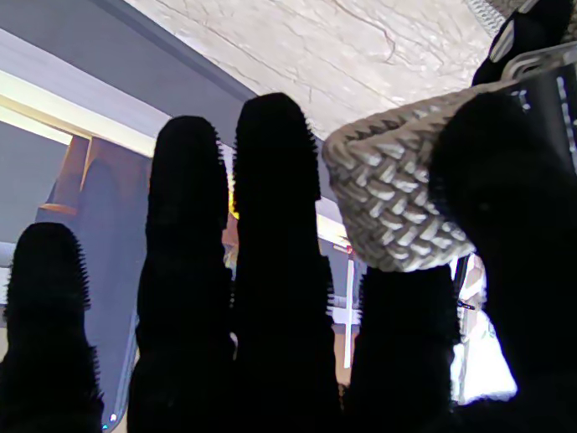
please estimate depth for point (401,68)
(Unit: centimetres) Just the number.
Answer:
43.2
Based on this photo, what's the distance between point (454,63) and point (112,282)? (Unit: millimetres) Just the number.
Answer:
357
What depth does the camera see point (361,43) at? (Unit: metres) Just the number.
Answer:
0.402
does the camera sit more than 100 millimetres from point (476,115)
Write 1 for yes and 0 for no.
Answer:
0
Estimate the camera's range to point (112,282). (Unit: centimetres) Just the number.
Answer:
40.1
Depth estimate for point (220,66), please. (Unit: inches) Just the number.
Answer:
20.1
